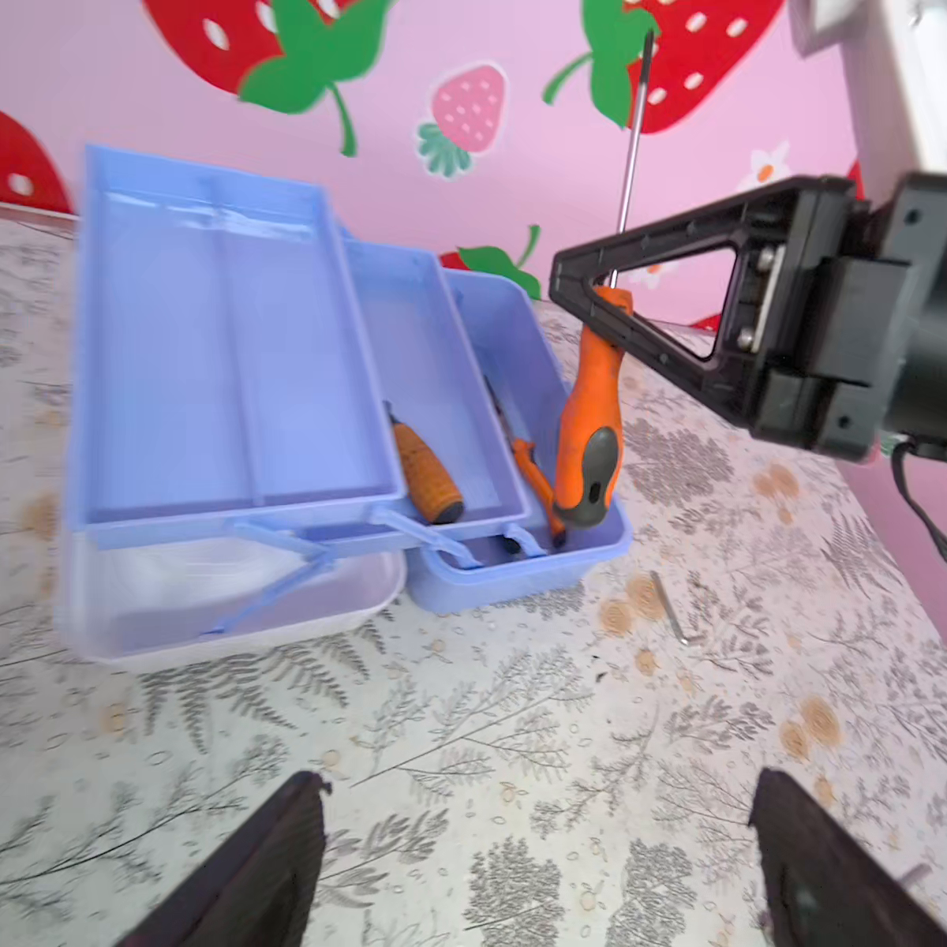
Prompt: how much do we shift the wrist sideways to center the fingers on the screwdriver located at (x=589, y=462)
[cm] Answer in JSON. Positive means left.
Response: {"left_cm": -1.9}

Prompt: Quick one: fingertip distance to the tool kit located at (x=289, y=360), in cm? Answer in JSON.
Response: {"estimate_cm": 27.0}

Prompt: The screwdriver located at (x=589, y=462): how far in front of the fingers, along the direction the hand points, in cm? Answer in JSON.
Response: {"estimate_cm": 12.0}

